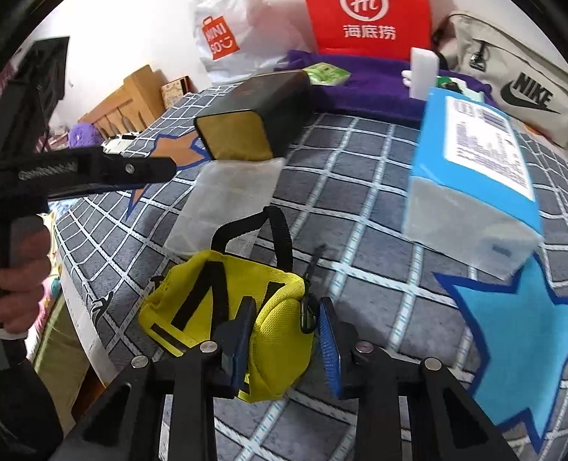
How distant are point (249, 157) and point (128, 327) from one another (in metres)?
0.18

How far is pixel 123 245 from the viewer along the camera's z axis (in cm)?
19.7

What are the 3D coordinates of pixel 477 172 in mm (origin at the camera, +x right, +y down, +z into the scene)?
(102, -33, 88)

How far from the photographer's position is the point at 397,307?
11.1 centimetres

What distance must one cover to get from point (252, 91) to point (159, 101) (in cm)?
84.5

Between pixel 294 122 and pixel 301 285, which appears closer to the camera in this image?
pixel 301 285

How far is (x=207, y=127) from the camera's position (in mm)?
196

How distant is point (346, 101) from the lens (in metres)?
0.23

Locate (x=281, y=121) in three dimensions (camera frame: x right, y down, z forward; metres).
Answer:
(-0.003, -0.100, 0.196)

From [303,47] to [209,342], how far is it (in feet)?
1.71

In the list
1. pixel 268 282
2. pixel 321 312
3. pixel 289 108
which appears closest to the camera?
pixel 321 312

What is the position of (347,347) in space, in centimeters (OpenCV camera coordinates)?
(2.3, 4.2, 7.4)

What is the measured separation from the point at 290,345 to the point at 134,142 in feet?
1.51

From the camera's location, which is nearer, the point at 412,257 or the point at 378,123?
the point at 412,257

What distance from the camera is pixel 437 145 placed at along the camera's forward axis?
0.11 meters

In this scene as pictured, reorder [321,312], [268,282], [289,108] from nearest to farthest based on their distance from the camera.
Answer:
[321,312]
[268,282]
[289,108]

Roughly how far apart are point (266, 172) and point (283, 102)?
0.07 meters

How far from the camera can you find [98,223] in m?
0.24

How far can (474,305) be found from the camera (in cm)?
9.7

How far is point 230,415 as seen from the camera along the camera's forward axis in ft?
0.31

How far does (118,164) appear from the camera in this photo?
103 mm

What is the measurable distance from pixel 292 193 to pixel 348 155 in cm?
6.6

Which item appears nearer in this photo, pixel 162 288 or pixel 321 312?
pixel 321 312
